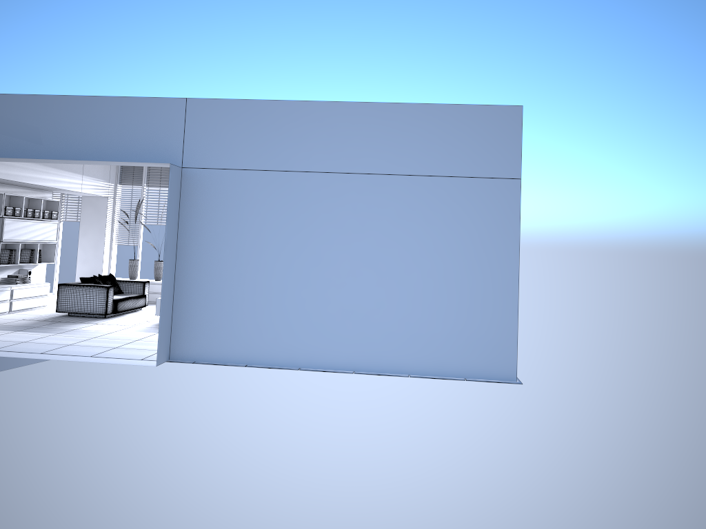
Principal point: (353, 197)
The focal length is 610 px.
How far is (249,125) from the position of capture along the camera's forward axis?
710cm

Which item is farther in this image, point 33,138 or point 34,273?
point 34,273

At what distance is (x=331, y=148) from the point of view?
6.99m

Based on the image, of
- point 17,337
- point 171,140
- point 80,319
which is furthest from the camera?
point 80,319

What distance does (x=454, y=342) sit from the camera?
6692mm

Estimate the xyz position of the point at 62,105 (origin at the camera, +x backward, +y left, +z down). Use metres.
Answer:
(-7.32, 3.50, -1.10)

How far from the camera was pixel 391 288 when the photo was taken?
6.80 metres

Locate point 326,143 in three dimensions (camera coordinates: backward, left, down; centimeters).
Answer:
(-700, 31, -62)

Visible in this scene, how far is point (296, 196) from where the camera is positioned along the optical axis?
6.98m

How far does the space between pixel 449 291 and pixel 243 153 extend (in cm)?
283

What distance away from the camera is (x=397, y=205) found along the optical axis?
6.87 m

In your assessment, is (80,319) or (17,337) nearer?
(17,337)

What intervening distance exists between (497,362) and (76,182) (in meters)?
9.15

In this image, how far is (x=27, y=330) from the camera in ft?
28.0

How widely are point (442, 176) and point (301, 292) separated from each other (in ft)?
6.78

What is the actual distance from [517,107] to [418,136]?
1161 mm

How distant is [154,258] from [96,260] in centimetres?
1220

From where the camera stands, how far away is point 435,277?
6771 mm

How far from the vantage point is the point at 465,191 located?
6819 millimetres

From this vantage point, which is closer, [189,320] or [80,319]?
[189,320]

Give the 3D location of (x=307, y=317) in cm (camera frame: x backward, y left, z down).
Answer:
(-685, 51, 137)

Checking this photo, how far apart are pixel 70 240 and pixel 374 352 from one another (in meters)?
16.7

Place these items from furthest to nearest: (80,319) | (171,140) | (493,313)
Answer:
1. (80,319)
2. (171,140)
3. (493,313)
